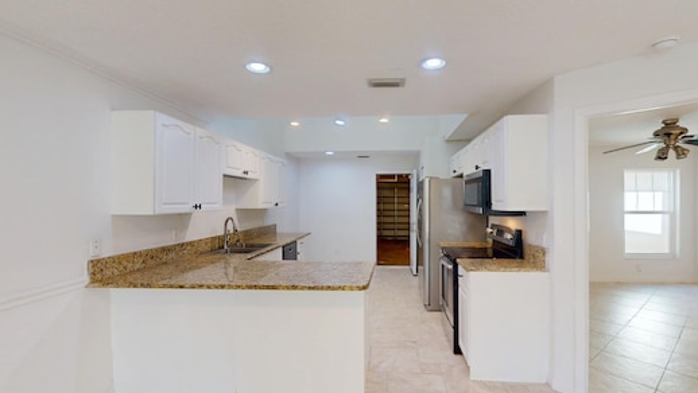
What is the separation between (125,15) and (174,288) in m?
1.62

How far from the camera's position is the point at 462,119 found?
385cm

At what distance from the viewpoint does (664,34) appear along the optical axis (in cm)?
167

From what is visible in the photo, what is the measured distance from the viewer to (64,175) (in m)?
2.14

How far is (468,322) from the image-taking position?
255 centimetres

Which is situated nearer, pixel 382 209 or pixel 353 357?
pixel 353 357

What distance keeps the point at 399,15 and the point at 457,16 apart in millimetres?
291

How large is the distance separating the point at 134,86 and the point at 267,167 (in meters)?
2.00

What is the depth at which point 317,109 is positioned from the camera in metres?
3.27

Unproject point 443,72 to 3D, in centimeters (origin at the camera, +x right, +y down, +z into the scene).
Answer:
(69, -89, 224)

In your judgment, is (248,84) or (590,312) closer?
(248,84)

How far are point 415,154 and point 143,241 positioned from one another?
4990 mm

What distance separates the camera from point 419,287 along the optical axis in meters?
5.09

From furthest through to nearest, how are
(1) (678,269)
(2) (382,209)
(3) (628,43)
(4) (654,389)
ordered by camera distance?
(2) (382,209), (1) (678,269), (4) (654,389), (3) (628,43)

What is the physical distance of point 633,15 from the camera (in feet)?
4.93

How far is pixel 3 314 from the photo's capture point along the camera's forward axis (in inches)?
71.2

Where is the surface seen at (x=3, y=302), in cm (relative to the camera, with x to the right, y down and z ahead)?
(-180, 56, 181)

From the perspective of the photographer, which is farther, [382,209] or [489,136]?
[382,209]

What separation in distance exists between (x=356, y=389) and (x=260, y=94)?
97.2 inches

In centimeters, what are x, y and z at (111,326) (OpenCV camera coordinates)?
(-170, 94, 241)

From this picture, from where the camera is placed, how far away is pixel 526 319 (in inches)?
94.2

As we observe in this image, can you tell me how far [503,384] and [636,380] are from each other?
1105mm

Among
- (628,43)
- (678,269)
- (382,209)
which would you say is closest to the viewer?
(628,43)
